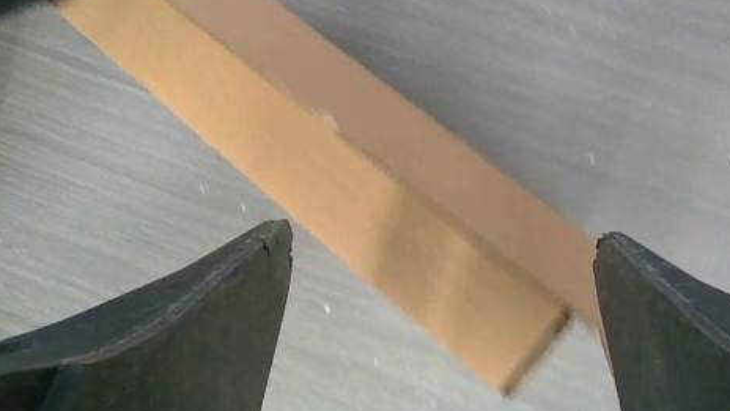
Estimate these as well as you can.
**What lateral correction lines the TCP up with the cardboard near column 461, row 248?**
Right 6 mm

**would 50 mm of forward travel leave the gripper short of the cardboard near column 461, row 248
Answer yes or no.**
No

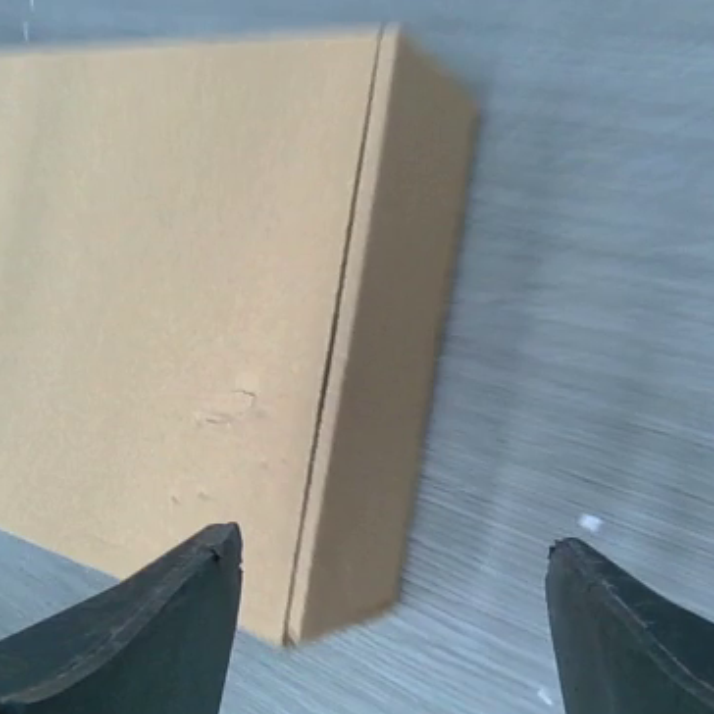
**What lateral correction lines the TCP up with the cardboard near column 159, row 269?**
Left 79 mm

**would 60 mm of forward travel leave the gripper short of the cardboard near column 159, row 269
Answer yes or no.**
Yes

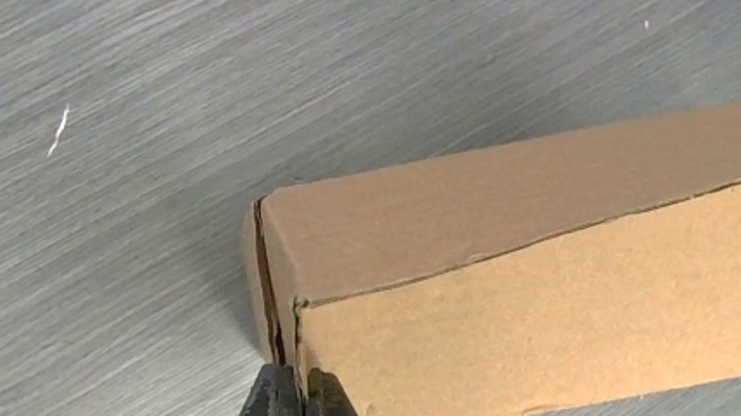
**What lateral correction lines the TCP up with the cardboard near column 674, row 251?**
Right 90 mm

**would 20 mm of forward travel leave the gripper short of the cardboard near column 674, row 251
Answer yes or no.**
Yes

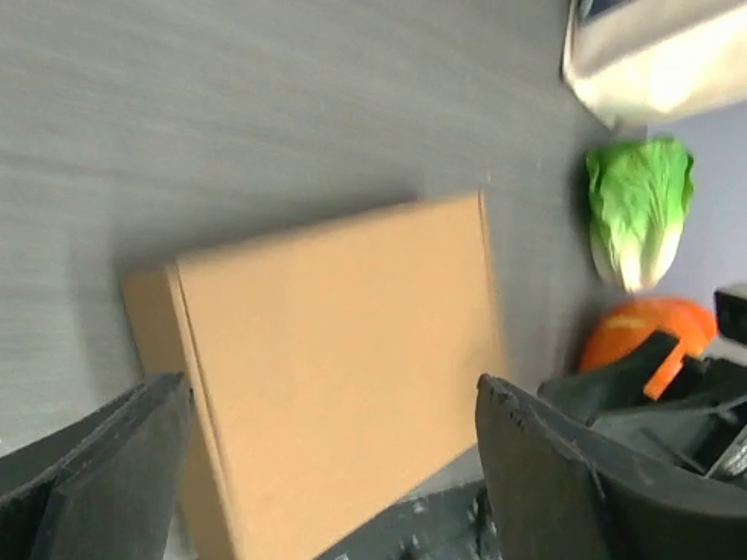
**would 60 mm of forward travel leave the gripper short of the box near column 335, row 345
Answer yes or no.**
Yes

